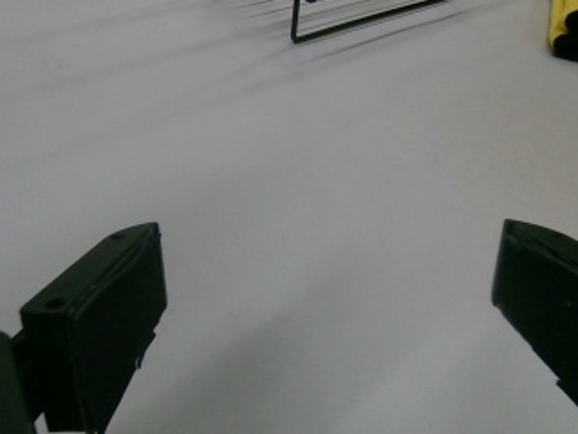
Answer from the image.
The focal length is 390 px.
distance camera the spot at <91, 306>
In centimeters, please. Tell me briefly.

Estimated at 6.2cm.

Give me the range from the camera to the spot at <60, 37>. In centimeters, please. Tell me briefly.

Looks like 27.0cm.

Checking: how far is the spot at <291, 208> from my camera right now, in centimeters? Tell me briefly.

Around 19.1cm.

So how far away from us is the spot at <510, 243> in this picture, in centimeters? Tell me briefly.

Roughly 8.5cm.

Is the spot at <201, 136> located more distant from the camera compared to the spot at <186, 310>? Reply YES or NO.

YES.

